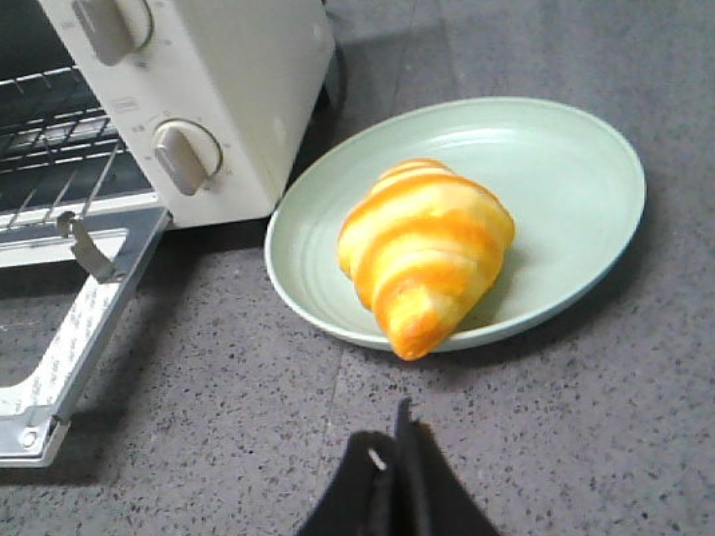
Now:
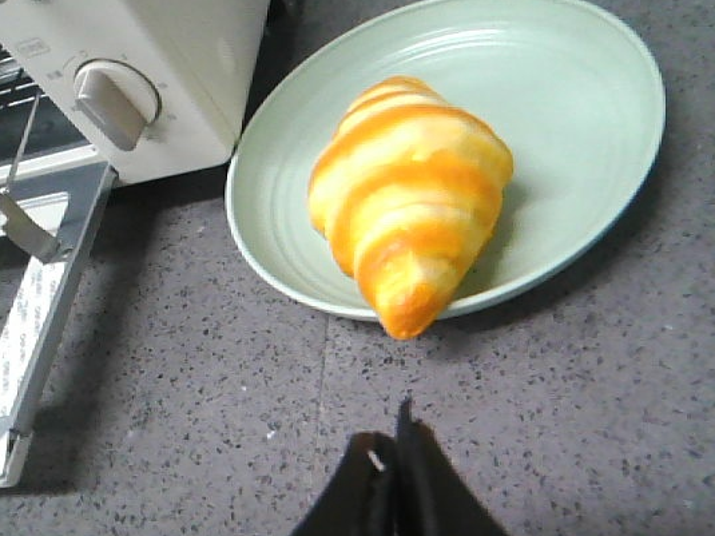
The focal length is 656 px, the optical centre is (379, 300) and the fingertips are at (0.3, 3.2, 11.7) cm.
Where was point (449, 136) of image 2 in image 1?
[463, 199]
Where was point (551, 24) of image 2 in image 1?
[555, 128]
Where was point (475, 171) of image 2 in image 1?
[481, 230]
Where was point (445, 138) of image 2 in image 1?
[459, 200]
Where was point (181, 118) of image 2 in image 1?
[236, 174]
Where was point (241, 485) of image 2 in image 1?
[250, 485]
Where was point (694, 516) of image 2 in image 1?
[649, 525]
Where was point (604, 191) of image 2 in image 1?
[591, 260]
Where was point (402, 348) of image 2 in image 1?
[406, 378]
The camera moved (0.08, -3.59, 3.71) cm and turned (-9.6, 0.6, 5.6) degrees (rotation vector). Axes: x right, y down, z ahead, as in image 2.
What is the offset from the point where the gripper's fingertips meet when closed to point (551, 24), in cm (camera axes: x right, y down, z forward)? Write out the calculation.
Match in image 1: (555, 128)
Lens distortion: small
With the camera's turn undone = (555, 128) rotated by (9.6, -0.6, -5.6) degrees = (534, -13)
Disparity in y = -13 - 24 = -37 px
Pixels from centre = -13 - 300 = -313 px
Depth = (focal length × move down - pixels from centre × move ahead) / disparity = (656 × (-3.59) - (-313) × 3.71) / (-37) = (-2355.04 - (-1161.23)) / (-37) = -1193.81 / (-37) = 32.3 cm
Right of the camera ≈ 8.4 cm
Down from the camera ≈ -13.4 cm
Offset = (right, down, depth) - fingertips = (8.4, -13.4, 32.3) - (0.3, 3.2, 11.7) = (8.1, -16.6, 20.6) cm
Between the fingers? no
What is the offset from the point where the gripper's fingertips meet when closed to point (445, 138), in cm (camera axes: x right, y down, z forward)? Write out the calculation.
Match in image 1: (459, 200)
Lens distortion: small
With the camera's turn undone = (459, 200) rotated by (9.6, -0.6, -5.6) degrees = (439, 76)
Disparity in y = 76 - 138 = -62 px
Pixels from centre = 76 - 300 = -224 px
Depth = (focal length × move down - pixels from centre × move ahead) / disparity = (656 × (-3.59) - (-224) × 3.71) / (-62) = (-2355.04 - (-831.04)) / (-62) = -1524 / (-62) = 24.6 cm
Right of the camera = (x - centre x) × depth / focal length = (445 - 379) × 24.6 / 656 = 2.5 cm
Down from the camera = (y - centre y) × depth / focal length = (138 - 300) × 24.6 / 656 = -6.1 cm
Offset = (right, down, depth) - fingertips = (2.5, -6.1, 24.6) - (0.3, 3.2, 11.7) = (2.2, -9.3, 12.9) cm
Between the fingers? no
